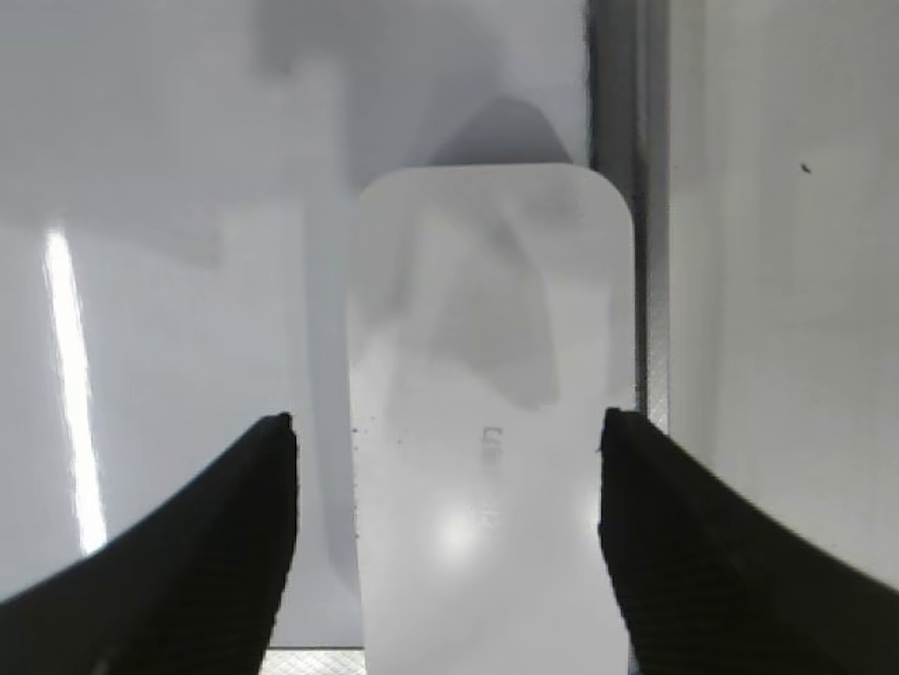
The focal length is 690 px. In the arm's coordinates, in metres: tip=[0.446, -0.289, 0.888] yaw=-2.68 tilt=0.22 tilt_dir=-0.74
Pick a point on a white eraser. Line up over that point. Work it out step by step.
White eraser: pixel (490, 408)
Where the gripper would land: (453, 406)
Offset right in the image ~ 0.008 m
Offset up in the image ~ 0.000 m
Image right, in the arm's axes = (cos(yaw), sin(yaw)) = (cos(-2.68), sin(-2.68)) = (-0.895, -0.445)
Image up, in the arm's axes = (-sin(yaw), cos(yaw)) = (0.445, -0.895)
Move = offset right * image right + offset up * image up = 0.008 * (-0.895, -0.445) + 0.000 * (0.445, -0.895) = (-0.007, -0.004) m
Goal = tip + move = (0.446, -0.289) + (-0.007, -0.004) = (0.439, -0.293) m
Length of the move = sqrt((-0.007)**2 + (-0.004)**2) = 0.008 m
Lined up to begin with (within 0.02 m)? 0.008 < 0.02, so yes
